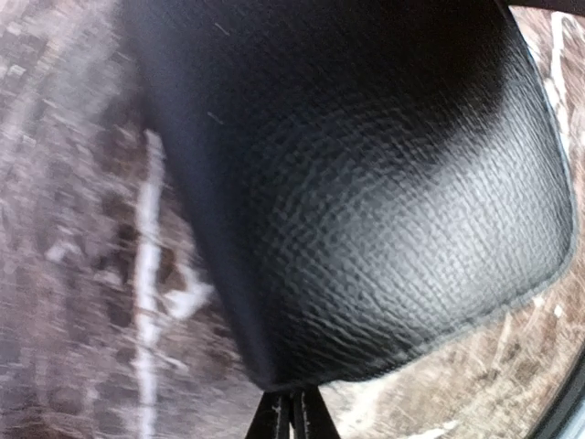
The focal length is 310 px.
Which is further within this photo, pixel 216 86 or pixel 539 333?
pixel 539 333

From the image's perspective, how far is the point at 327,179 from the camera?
9.1 centimetres

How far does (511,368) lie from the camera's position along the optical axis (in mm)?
111

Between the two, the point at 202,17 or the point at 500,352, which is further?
the point at 500,352

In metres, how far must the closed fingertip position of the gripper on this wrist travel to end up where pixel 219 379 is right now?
0.030

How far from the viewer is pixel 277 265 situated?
9.1 centimetres

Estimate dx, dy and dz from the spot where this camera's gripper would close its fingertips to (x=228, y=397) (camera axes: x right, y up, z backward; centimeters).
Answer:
(-2.4, -1.3, -1.3)

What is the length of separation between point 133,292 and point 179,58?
8.1 centimetres

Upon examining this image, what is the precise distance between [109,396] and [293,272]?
9.8 centimetres

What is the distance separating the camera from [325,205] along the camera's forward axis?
91mm

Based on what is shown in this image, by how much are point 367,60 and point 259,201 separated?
57mm

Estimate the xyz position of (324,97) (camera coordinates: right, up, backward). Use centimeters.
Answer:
(1.2, 3.8, -9.0)

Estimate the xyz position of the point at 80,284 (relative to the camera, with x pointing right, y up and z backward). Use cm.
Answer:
(-7.7, -2.4, -10.0)

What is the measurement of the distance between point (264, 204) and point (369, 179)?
0.106 feet

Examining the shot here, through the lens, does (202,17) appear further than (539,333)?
No

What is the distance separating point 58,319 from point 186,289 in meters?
0.062

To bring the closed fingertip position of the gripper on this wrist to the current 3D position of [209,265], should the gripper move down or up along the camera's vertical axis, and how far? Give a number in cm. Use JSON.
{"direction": "up", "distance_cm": 4.0}

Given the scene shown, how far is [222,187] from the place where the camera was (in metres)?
0.092

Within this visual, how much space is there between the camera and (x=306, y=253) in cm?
9.1

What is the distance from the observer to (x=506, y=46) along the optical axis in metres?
0.095

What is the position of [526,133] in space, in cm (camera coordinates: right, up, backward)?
(9.5, 3.4, -9.5)

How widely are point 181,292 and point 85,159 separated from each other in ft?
0.195

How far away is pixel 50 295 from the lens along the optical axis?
0.327 feet

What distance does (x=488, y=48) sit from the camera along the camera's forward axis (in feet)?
0.307

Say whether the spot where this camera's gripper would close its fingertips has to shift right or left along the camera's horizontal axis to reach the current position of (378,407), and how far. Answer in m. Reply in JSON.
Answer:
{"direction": "right", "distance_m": 0.036}
